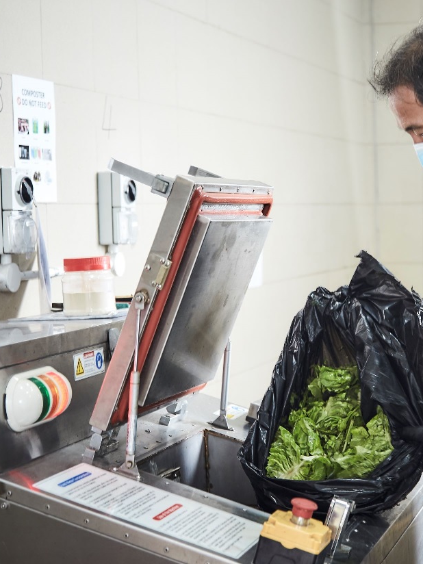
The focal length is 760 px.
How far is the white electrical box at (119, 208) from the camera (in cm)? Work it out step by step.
Edges: (116, 172), (117, 245)
Physical size ≈ 20.4 cm
Size in the image = √((117 − 116)² + (245 − 172)²) = 73 px
Depth = focal length × physical size ÷ size in the image = 760 × 20.4 ÷ 73 = 212.4 cm
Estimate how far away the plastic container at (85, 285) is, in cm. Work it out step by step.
Edges: (88, 257), (88, 315)
Physical size ≈ 12.0 cm
Size in the image = 315 − 257 = 58 px
Depth = focal length × physical size ÷ size in the image = 760 × 12.0 ÷ 58 = 157.2 cm
